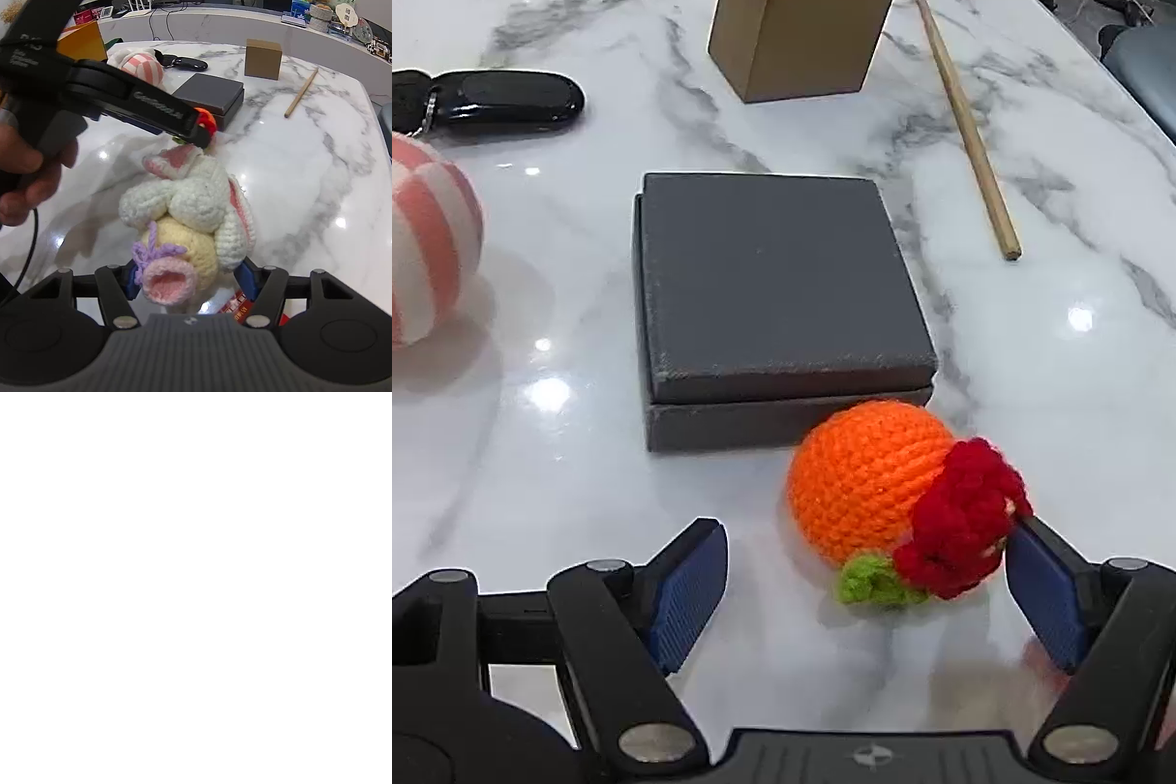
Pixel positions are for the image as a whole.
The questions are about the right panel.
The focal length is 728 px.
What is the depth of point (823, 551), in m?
0.159
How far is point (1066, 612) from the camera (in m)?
0.106
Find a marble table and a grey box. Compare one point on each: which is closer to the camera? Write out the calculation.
Marble table: pixel (1110, 334), depth ≈ 25.4 cm
Grey box: pixel (770, 305), depth ≈ 17.1 cm
Depths: 17.1 < 25.4
Closer to the camera: grey box
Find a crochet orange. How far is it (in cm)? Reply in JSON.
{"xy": [867, 493], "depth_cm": 14.8}
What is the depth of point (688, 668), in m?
0.149
